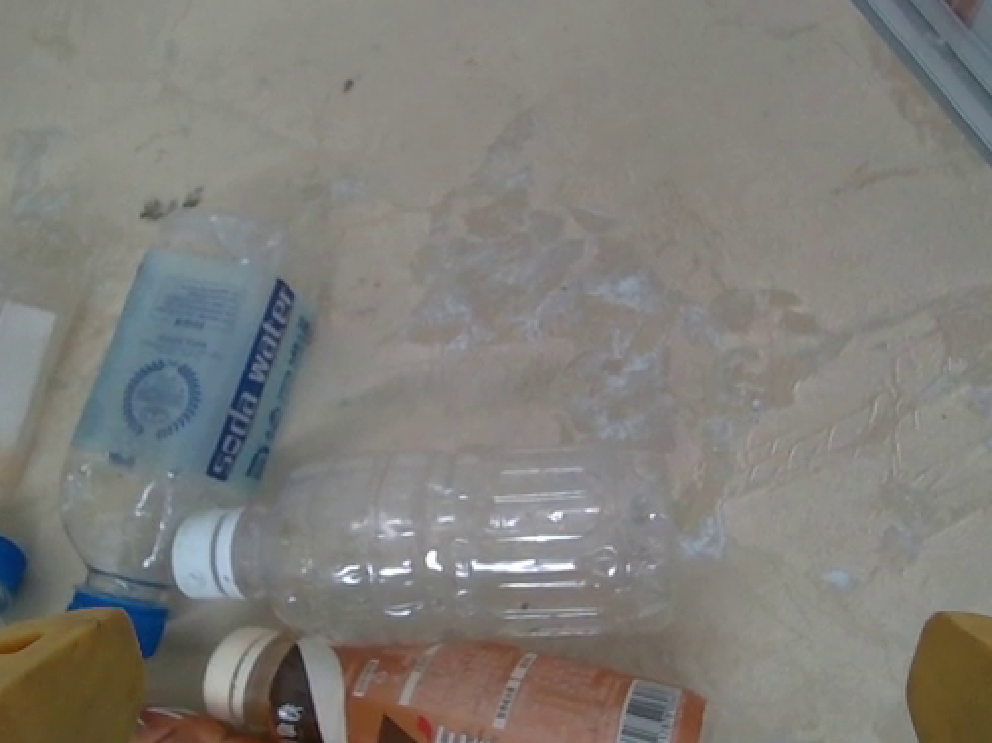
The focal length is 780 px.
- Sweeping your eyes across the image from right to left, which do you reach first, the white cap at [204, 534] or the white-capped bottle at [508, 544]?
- the white-capped bottle
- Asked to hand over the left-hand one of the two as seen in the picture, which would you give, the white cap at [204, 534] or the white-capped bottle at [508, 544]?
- the white cap
